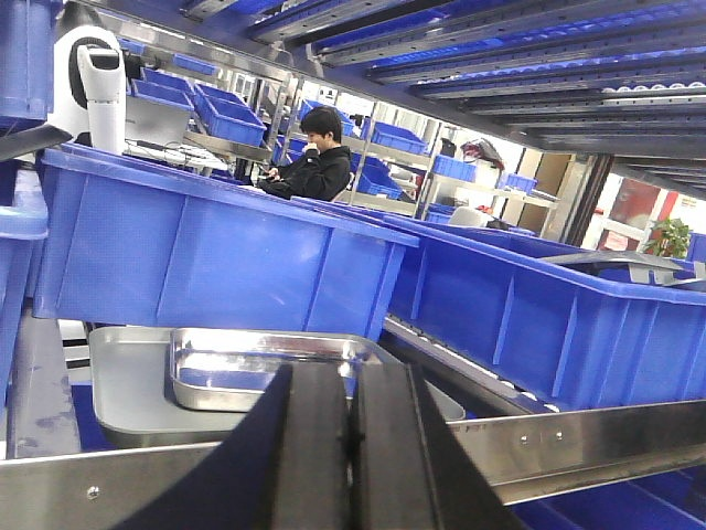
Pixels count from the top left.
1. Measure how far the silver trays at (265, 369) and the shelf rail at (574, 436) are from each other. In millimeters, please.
~338 millimeters
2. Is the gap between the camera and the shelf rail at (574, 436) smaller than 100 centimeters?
yes
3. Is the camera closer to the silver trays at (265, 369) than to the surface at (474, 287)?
yes
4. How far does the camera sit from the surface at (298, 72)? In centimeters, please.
That's 124.4 centimeters.
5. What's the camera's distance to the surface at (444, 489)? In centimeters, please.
7.7 centimeters.
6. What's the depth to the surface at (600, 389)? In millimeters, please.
Roughly 670 millimeters from the viewpoint.
